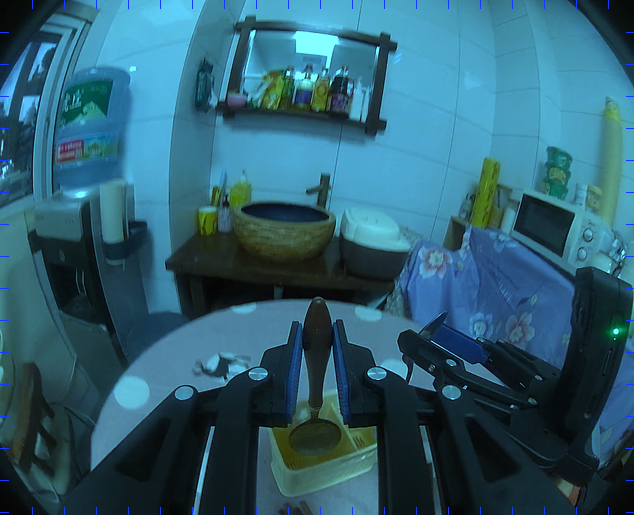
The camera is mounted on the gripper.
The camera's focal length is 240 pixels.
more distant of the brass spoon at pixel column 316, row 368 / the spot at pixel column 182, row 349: the spot at pixel column 182, row 349
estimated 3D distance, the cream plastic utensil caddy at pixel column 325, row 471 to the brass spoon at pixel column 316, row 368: 5.5 inches
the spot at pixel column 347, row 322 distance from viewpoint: 22.5 inches
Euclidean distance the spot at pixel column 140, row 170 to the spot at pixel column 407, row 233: 43.5 inches
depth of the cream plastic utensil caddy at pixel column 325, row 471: 6.5 inches
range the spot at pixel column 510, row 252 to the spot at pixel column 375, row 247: 24.5 inches
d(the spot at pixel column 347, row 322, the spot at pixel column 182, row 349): 14.8 inches
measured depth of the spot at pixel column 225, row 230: 39.7 inches
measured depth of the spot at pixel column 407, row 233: 40.7 inches
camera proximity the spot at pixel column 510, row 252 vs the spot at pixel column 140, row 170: the spot at pixel column 140, row 170
